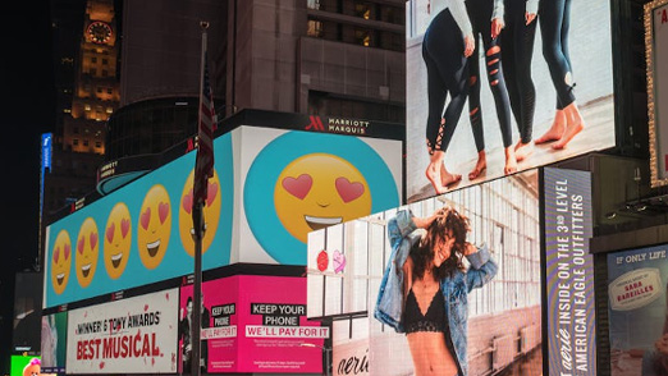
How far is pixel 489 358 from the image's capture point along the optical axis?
33.1 metres

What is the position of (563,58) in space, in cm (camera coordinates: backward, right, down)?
(-3410, 749, -424)

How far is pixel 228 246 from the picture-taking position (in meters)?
57.8

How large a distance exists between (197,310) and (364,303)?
1982 centimetres

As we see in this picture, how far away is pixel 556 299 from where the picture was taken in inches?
1210

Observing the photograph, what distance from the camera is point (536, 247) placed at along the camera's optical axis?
3133 centimetres

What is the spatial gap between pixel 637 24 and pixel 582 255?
26.2 ft

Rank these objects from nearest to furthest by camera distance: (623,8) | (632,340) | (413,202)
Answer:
(632,340) < (623,8) < (413,202)

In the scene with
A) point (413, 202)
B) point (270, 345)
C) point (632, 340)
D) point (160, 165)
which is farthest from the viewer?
point (160, 165)

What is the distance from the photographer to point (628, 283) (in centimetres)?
2850

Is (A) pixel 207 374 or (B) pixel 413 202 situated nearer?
(B) pixel 413 202

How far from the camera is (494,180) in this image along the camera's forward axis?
33562 mm

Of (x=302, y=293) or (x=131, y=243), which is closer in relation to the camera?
(x=302, y=293)

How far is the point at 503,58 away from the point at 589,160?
546 cm

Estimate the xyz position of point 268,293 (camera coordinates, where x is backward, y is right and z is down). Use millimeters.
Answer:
(-56962, -3532, 5669)

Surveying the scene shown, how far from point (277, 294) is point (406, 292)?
2068 centimetres

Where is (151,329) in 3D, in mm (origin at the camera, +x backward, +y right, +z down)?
(-69875, -11937, 9266)

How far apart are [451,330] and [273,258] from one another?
932 inches

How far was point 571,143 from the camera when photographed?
111ft

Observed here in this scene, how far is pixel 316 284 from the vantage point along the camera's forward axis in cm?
4447

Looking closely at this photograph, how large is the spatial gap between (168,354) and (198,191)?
46.0m

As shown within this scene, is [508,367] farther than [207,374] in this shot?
No

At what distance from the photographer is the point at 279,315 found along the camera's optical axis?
57.5 meters
